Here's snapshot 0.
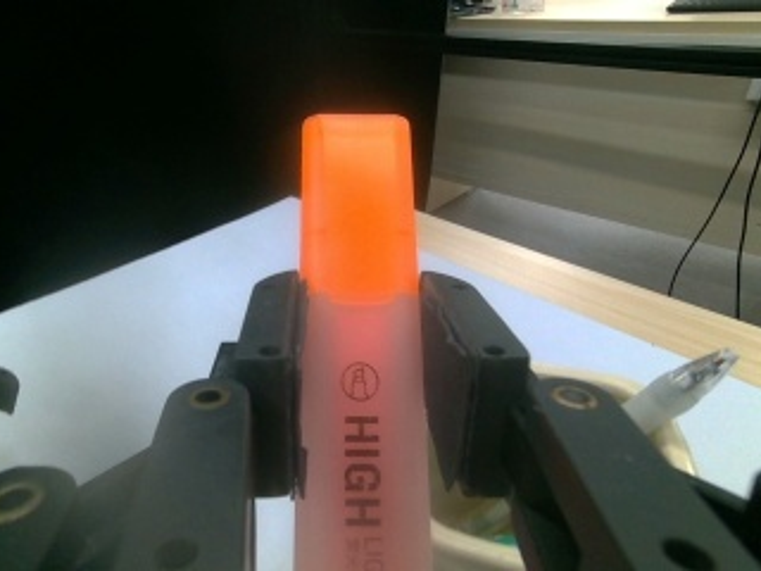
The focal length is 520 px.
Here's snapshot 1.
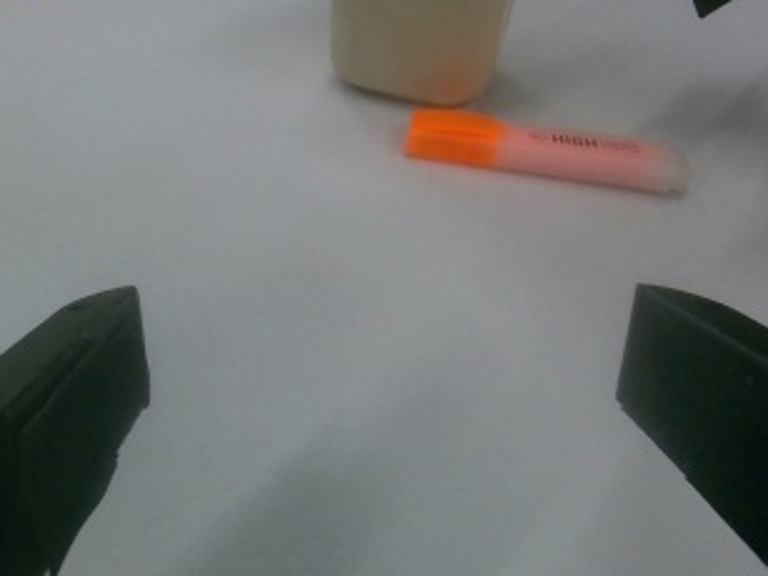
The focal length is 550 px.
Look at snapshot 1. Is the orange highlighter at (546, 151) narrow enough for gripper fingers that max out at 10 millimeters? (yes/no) No
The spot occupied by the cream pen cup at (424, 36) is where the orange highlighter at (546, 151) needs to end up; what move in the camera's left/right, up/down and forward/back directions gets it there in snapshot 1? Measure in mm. 50 millimeters to the left / 54 millimeters up / 12 millimeters forward
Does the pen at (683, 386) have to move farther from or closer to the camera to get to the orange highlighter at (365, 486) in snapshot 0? Closer
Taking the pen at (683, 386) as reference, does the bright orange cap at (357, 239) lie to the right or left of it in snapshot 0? Left
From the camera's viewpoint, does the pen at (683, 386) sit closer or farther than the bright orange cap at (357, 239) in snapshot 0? Farther
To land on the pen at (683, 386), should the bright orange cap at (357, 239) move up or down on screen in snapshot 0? Down
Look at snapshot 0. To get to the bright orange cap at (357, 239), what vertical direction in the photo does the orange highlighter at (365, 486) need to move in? Up
